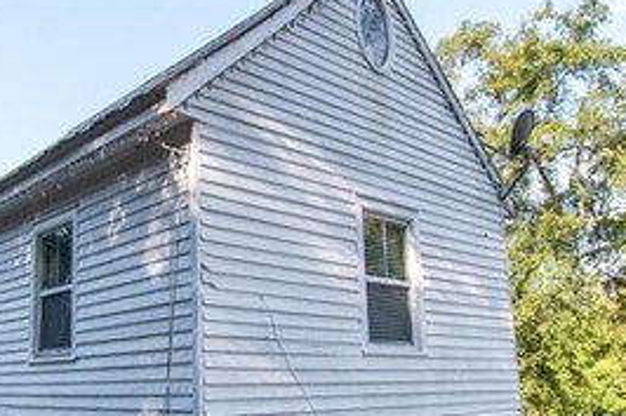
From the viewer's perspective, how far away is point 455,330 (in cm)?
803

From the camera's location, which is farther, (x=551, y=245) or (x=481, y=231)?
(x=551, y=245)

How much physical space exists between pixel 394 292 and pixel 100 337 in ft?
10.2

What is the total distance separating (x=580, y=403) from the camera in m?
23.5

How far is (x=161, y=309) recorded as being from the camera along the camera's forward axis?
5.45 meters

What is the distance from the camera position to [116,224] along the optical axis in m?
6.18

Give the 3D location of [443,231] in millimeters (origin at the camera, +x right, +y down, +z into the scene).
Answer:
(1473, 307, 8259)

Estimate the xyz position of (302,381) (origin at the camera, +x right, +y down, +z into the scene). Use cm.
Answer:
(-11, 152, 583)

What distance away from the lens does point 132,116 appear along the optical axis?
18.3ft

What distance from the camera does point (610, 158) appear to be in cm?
2119

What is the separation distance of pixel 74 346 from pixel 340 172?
3.17m

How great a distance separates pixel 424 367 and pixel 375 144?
2.45 m

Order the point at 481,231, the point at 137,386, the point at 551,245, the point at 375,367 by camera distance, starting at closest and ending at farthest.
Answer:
the point at 137,386 < the point at 375,367 < the point at 481,231 < the point at 551,245

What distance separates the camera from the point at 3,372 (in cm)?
752

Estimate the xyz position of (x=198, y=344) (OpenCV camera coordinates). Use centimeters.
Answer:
(-88, 105, 505)

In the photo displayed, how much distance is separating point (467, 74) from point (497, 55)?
1145 mm

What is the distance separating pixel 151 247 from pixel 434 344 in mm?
3478

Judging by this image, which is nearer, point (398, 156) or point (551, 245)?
point (398, 156)

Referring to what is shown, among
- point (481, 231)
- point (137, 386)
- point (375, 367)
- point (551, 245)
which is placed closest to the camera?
point (137, 386)

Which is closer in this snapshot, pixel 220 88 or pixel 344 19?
pixel 220 88

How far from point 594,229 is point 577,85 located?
14.4ft

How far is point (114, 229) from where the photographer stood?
6190 millimetres

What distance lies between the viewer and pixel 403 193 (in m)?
7.74
